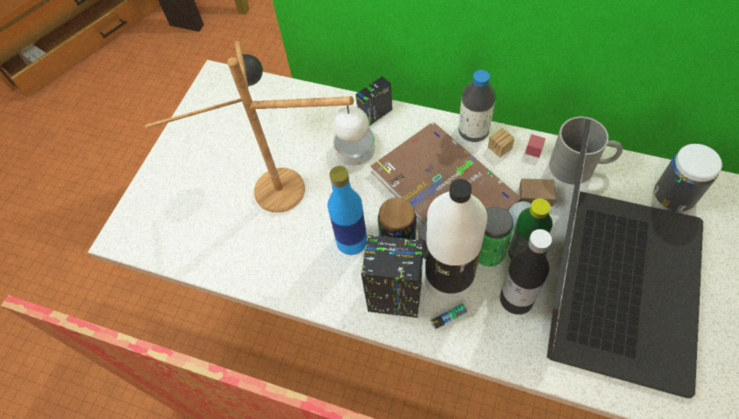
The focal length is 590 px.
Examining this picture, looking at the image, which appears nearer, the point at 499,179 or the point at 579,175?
the point at 579,175

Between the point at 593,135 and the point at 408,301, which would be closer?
the point at 408,301

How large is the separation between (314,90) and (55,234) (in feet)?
4.062

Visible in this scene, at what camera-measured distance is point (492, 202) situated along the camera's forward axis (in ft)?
3.702

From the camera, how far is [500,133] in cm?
119.2

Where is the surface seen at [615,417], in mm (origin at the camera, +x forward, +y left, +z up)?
(958, -398, -336)

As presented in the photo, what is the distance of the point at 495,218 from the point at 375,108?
1.265ft

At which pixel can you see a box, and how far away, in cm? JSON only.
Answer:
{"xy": [376, 99], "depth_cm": 121.5}

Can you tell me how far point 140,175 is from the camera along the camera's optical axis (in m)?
1.240

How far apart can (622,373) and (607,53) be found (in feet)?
2.710

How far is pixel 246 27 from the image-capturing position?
8.160 feet

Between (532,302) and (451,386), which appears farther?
(451,386)

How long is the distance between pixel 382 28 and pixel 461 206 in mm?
942

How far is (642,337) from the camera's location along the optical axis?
0.991 meters

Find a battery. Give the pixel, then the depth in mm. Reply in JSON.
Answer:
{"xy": [449, 316], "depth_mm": 1024}

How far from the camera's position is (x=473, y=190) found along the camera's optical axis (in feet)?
3.753

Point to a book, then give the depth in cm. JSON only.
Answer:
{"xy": [435, 170], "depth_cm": 117.3}

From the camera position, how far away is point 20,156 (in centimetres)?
221.5

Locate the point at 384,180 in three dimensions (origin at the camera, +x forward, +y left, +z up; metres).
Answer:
(1.169, -0.030, 0.058)

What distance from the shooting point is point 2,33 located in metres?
2.214
